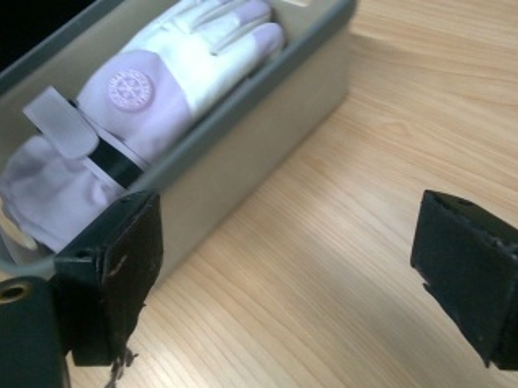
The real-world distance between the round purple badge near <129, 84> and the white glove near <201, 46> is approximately 57 millimeters.
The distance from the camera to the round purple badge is 243 millimeters.
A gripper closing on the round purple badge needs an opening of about 29 millimeters.
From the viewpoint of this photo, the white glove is 250 millimeters away.
